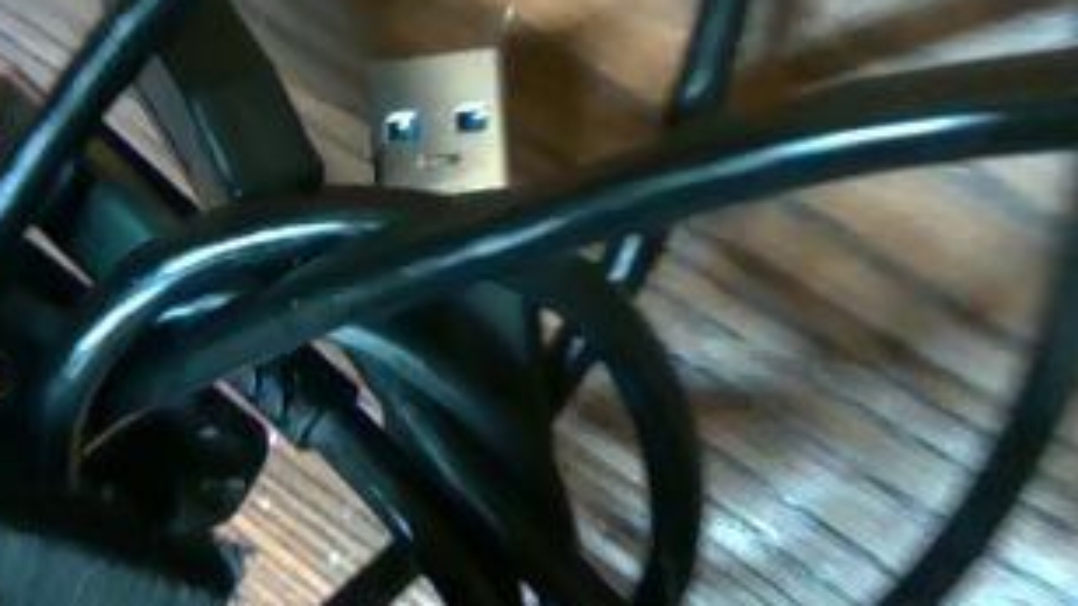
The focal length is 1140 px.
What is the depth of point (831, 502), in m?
0.121
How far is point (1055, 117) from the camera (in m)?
0.066
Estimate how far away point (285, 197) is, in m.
0.080
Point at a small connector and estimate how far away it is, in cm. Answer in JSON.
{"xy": [435, 96], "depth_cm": 9.6}
